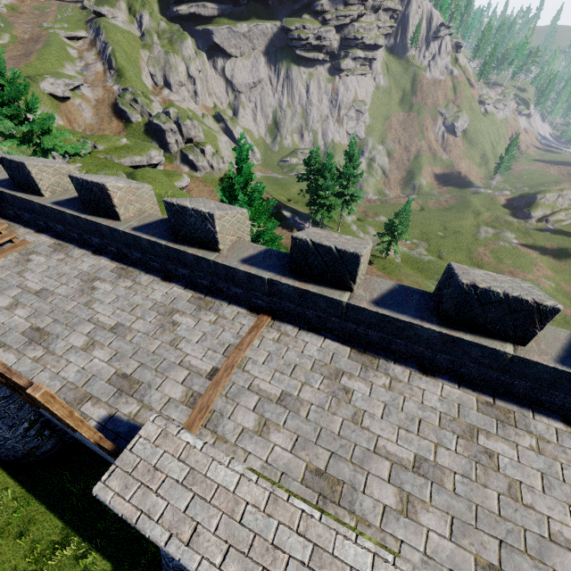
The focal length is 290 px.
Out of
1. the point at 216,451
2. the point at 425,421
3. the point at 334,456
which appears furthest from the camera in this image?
the point at 425,421

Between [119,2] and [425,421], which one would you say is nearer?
[425,421]

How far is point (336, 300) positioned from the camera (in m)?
5.34

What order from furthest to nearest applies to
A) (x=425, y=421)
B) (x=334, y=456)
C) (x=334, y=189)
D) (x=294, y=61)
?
(x=294, y=61), (x=334, y=189), (x=425, y=421), (x=334, y=456)

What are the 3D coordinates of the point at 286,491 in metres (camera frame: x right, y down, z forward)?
(0.01, 2.30, 3.19)

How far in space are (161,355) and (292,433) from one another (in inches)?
114

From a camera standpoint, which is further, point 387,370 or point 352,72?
point 352,72

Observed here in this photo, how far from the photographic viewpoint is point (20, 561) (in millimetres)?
8758

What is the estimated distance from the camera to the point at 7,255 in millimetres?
7863

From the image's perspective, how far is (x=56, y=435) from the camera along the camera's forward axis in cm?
1122

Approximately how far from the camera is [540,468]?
4254 mm

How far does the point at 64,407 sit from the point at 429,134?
97975 mm

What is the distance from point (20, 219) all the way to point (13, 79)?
57.7ft

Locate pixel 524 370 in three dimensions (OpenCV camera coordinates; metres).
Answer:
(3.84, 1.37, 4.59)

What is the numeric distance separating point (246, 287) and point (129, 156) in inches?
1472

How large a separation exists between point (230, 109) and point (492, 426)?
272 feet

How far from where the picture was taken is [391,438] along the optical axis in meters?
4.55

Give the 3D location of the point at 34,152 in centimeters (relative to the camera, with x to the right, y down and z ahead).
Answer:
(-1905, -1012, 2166)

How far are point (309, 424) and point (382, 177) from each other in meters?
83.1

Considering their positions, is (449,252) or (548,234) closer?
(449,252)

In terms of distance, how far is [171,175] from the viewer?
35156 mm

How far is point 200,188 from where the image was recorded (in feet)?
149

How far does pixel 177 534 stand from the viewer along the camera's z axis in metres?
2.90
